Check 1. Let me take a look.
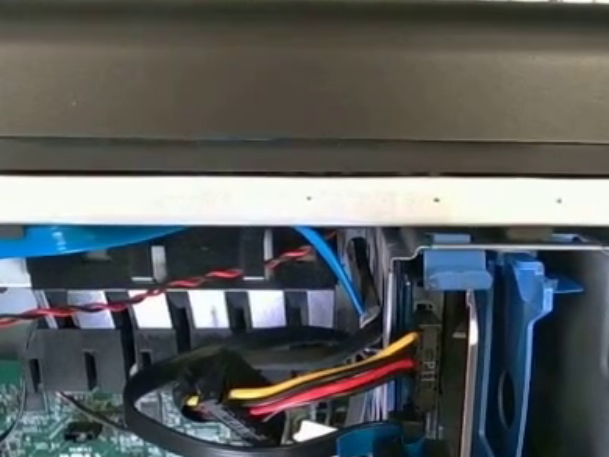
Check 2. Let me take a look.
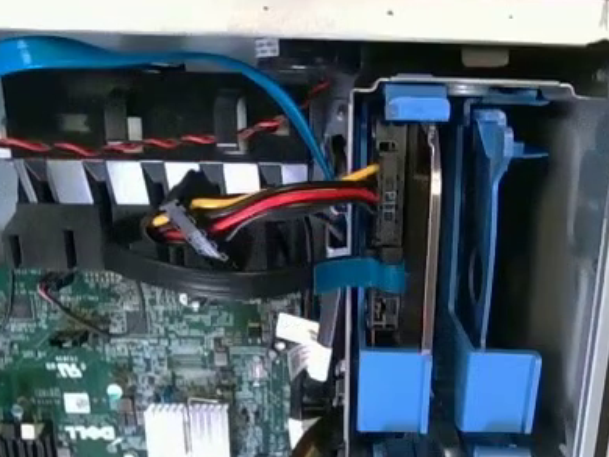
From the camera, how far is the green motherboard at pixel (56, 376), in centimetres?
33.6
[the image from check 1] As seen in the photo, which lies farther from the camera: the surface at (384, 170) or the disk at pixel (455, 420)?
disk at pixel (455, 420)
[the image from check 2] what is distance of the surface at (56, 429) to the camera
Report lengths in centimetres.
34.3
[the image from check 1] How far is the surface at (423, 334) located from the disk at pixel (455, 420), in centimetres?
3.0
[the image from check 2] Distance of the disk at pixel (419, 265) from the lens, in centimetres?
17.6
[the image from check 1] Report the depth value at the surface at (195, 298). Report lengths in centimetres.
22.0
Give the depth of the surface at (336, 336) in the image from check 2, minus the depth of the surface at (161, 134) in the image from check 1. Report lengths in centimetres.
11.8
